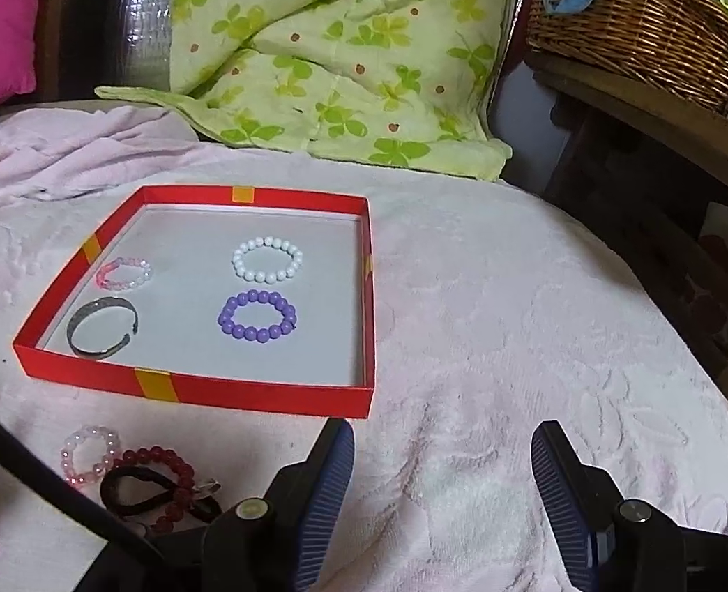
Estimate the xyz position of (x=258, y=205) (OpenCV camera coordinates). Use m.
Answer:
(-0.118, -0.099, 0.455)

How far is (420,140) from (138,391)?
25.50 inches

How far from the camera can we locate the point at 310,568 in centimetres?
7.3

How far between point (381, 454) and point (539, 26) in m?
0.76

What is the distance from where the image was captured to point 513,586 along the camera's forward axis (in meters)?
0.18

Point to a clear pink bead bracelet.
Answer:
(91, 455)

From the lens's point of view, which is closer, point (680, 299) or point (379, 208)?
point (379, 208)

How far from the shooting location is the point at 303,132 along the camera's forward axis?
705 millimetres

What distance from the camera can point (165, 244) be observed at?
389 mm

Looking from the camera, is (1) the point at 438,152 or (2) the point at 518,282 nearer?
(2) the point at 518,282

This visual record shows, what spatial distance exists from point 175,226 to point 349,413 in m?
0.28

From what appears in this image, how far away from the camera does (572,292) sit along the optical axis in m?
0.43

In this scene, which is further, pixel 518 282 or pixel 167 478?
pixel 518 282

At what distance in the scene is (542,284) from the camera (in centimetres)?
43.6

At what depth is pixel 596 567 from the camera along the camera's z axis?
59 mm

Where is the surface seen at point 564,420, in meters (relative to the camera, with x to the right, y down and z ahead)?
(0.147, 0.093, 0.285)

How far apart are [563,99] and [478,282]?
789mm

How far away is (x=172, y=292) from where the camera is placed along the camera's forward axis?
33.3 centimetres
